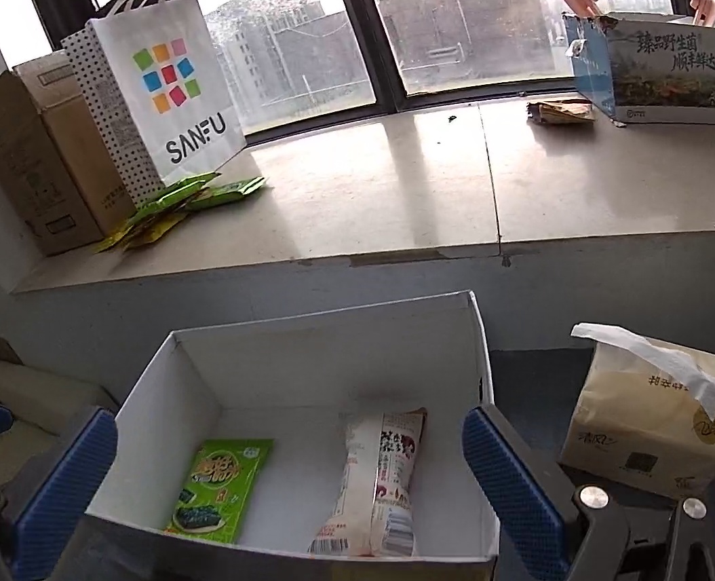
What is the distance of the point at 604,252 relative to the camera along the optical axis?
32.0cm

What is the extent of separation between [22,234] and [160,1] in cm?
58.6

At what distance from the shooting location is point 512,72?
2.409ft

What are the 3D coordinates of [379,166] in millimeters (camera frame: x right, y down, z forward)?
(34, -173, 571)

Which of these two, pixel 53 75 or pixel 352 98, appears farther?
pixel 352 98

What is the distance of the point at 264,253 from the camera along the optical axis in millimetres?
442

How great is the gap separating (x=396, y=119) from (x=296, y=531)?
28.25 inches

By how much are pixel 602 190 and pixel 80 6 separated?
1255mm

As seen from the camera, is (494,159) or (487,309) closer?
(487,309)

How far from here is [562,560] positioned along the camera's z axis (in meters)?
0.06

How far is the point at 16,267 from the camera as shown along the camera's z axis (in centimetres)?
67.6

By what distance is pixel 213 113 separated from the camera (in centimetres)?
82.1

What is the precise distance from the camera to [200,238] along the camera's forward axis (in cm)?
53.3

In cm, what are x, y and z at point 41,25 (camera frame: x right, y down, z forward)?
(-81.5, -73.8, 71.1)

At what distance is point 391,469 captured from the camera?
287 mm

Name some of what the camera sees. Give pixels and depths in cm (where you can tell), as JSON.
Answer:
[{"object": "tissue pack", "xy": [646, 412]}, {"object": "green seaweed packet", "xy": [222, 490], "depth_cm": 33.6}, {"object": "white box", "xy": [327, 351], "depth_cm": 36.6}, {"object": "white wrapped snack", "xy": [382, 483], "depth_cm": 27.5}]

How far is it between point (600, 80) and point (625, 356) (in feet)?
1.58

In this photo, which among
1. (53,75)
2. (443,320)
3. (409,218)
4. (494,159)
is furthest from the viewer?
(53,75)
